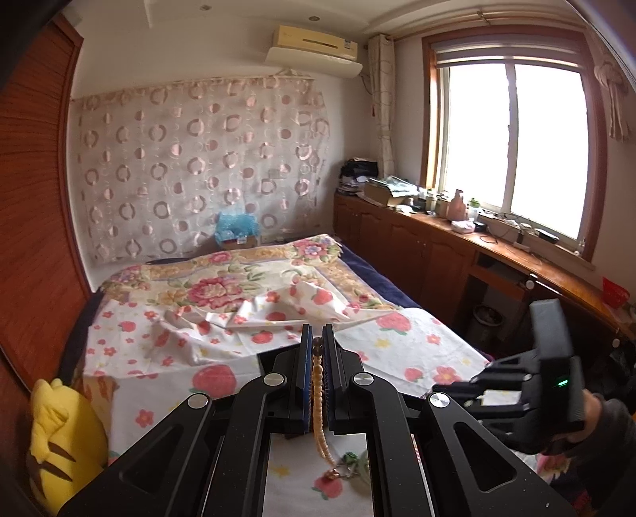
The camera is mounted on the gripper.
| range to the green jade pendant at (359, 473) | 22.5 centimetres |
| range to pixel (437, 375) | 37.4 centimetres |
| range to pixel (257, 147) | 183.4 centimetres |
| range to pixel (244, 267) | 130.4 centimetres |
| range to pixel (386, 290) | 116.6 centimetres |
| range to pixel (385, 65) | 158.2 centimetres |
